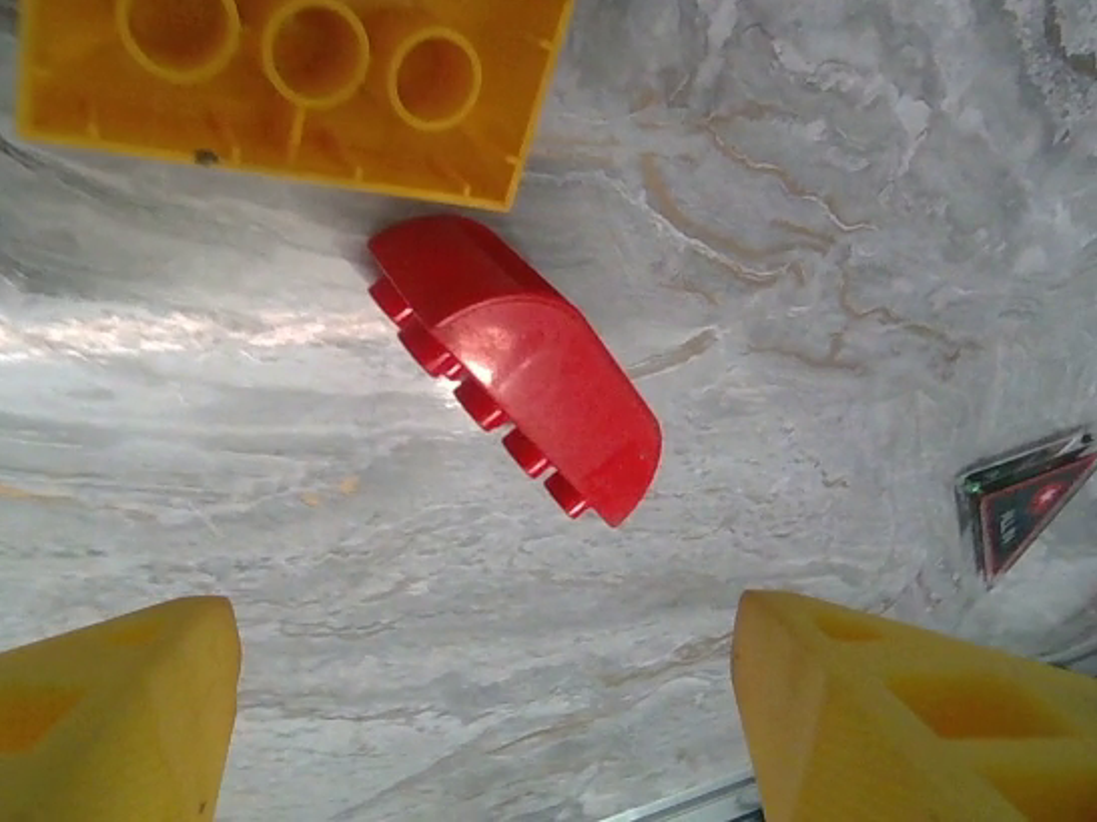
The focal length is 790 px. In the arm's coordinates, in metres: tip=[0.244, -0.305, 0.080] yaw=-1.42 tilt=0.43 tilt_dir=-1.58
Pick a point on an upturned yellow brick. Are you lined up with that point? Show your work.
Upturned yellow brick: at (281, 41)
Where the gripper would land: (333, 373)
Gap right in the image ≈ -0.006 m
Gap up in the image ≈ 0.061 m
Image right, in the arm's axes = (cos(yaw), sin(yaw)) = (cos(-1.42), sin(-1.42)) = (0.150, -0.989)
Image up, in the arm's axes = (-sin(yaw), cos(yaw)) = (0.989, 0.150)
Move = gap right * image right + gap up * image up = -0.006 * (0.150, -0.989) + 0.061 * (0.989, 0.150) = (0.059, 0.015) m
New position = tip + move = (0.244, -0.305) + (0.059, 0.015) = (0.303, -0.290) m
Length of the move = sqrt(0.059^2 + 0.015^2) = 0.061 m
Lined up (within 0.02 m)? 0.061 >= 0.02, so no
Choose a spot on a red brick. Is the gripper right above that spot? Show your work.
Red brick: at (512, 361)
Where the gripper would land: (333, 373)
Gap right in the image ≈ 0.021 m
Gap up in the image ≈ 0.014 m
Image right, in the arm's axes = (cos(yaw), sin(yaw)) = (cos(-1.42), sin(-1.42)) = (0.150, -0.989)
Image up, in the arm's axes = (-sin(yaw), cos(yaw)) = (0.989, 0.150)
Move = gap right * image right + gap up * image up = 0.021 * (0.150, -0.989) + 0.014 * (0.989, 0.150) = (0.017, -0.019) m
New position = tip + move = (0.244, -0.305) + (0.017, -0.019) = (0.261, -0.324) m
Length of the move = sqrt(0.017^2 + (-0.019)^2) = 0.025 m
Lined up (within 0.02 m)? 0.025 >= 0.02, so no
